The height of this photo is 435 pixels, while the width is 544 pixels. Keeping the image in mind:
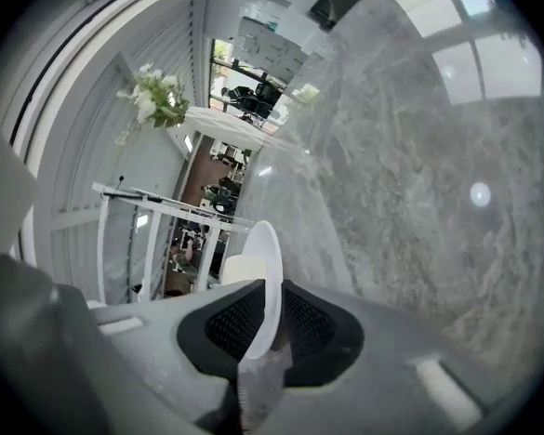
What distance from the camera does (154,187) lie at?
10.870ft

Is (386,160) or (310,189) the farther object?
(310,189)

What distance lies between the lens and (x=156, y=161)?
294.6cm

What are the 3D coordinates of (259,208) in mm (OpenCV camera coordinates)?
(-21, -15, 245)

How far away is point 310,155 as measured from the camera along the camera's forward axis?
14.3 cm

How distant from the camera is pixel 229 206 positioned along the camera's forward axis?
115.7 centimetres

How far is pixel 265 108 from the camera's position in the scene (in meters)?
2.418

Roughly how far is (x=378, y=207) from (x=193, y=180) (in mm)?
5831

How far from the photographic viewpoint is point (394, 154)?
64mm

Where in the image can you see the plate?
[269, 256]

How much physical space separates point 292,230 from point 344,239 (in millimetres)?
61

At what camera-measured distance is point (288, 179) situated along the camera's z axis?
6.88 inches

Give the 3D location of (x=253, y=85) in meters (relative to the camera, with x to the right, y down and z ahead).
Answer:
(-0.536, -3.742, 3.104)

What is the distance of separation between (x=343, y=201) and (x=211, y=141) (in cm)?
601.9

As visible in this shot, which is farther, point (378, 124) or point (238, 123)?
point (238, 123)

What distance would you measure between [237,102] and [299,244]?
3302 millimetres

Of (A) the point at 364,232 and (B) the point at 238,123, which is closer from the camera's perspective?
(A) the point at 364,232

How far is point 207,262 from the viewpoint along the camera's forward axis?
1.013 meters
